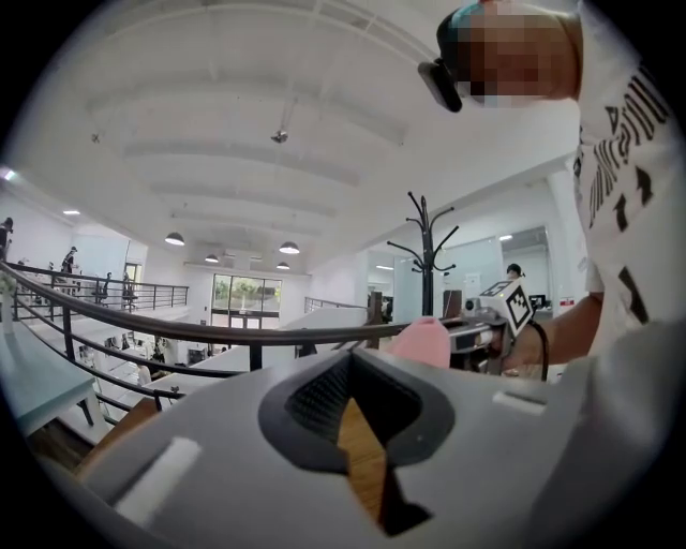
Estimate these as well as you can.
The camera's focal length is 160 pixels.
<question>please estimate depth for pixel column 426, row 187
(Unit: feet)</question>
<answer>5.8ft</answer>
<question>What's the z-distance of pixel column 293, row 272 from the camera, in feet?</question>
<answer>22.6ft</answer>
<question>Compute the depth of pixel column 242, row 317 in camera coordinates. (Unit: feet)</question>
<answer>20.2ft</answer>
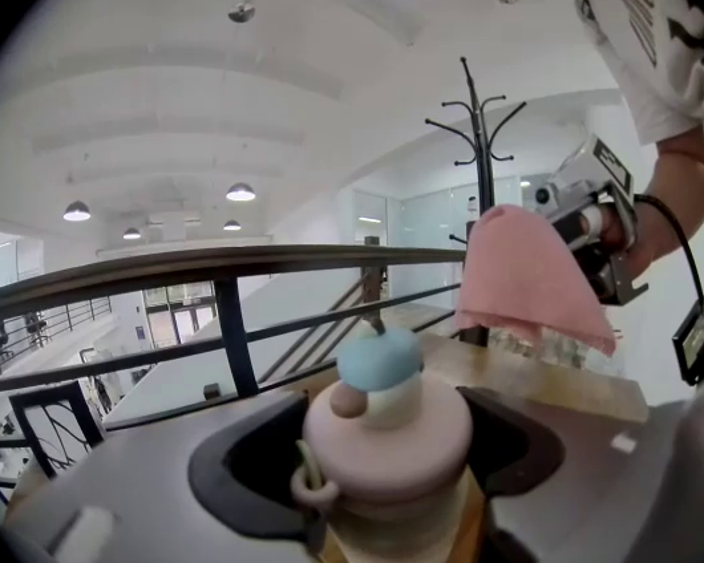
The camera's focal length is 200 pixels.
<question>please estimate depth for pixel column 413, row 166
(Unit: feet)</question>
<answer>12.2ft</answer>
<question>What's the z-distance of pixel column 342, row 178 from the camera, in feet?</question>
<answer>9.2ft</answer>
<question>Compute the depth of pixel column 234, row 149 in camera coordinates. (Unit: feet)</question>
<answer>11.6ft</answer>
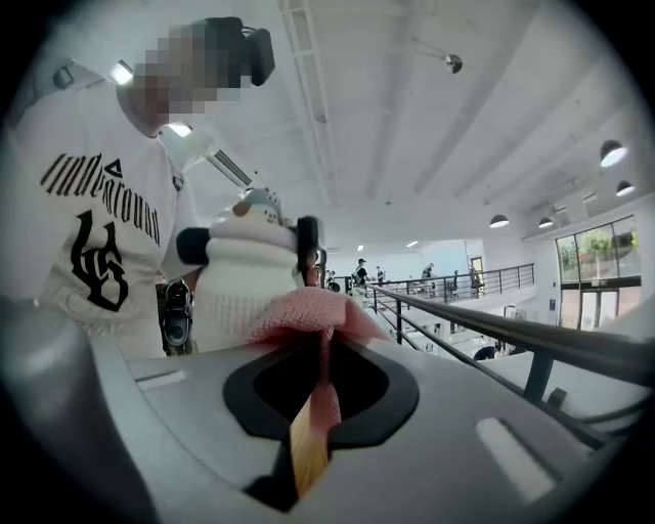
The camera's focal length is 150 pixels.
<question>please estimate depth for pixel column 315, row 333
(Unit: feet)</question>
<answer>0.3ft</answer>
<question>What's the z-distance of pixel column 408, row 162 from the camera, in feet?</question>
<answer>9.6ft</answer>
<question>Compute the depth of pixel column 255, row 165 in camera coordinates. (Unit: feet)</question>
<answer>8.8ft</answer>
